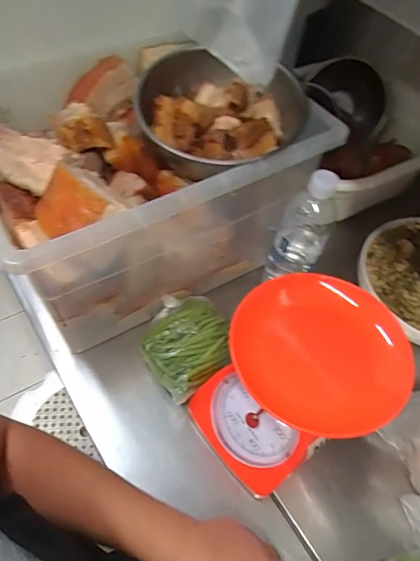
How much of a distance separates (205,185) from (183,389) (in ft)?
0.72

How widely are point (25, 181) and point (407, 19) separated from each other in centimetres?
40.5

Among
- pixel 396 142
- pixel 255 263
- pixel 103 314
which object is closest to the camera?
pixel 103 314

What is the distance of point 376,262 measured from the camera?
0.61m

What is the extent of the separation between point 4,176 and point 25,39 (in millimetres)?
259

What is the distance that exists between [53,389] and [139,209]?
56.9 cm

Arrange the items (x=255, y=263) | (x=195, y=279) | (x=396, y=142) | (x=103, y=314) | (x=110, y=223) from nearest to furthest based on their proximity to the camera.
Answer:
1. (x=110, y=223)
2. (x=103, y=314)
3. (x=195, y=279)
4. (x=255, y=263)
5. (x=396, y=142)

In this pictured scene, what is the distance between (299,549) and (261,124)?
46.2cm

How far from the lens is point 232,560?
0.29 metres

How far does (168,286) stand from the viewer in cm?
51.4

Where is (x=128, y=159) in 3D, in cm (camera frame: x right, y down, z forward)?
(-9.8, -13.9, 50.6)

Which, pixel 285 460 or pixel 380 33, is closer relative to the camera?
pixel 285 460

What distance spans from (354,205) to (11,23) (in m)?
0.56

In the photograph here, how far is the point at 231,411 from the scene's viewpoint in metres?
0.44

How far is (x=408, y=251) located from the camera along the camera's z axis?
24.38 inches

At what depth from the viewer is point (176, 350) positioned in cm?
46.6

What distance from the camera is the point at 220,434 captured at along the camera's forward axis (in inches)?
17.57

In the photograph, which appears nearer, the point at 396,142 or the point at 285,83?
the point at 285,83

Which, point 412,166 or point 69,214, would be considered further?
point 412,166

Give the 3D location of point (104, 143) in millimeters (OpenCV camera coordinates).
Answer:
(-121, -151, 484)

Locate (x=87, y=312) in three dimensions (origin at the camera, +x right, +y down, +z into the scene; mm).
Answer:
(-141, 39, 458)

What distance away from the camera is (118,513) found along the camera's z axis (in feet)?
0.99

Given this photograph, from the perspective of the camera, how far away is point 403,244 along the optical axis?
62.4 cm
